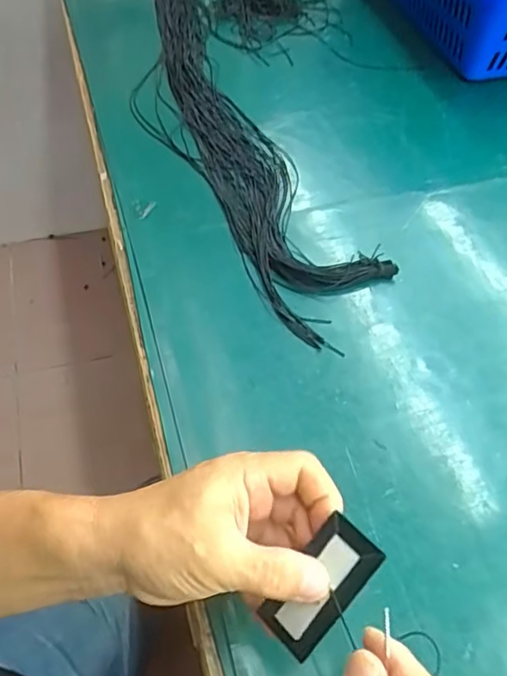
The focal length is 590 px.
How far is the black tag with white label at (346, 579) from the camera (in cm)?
30.6
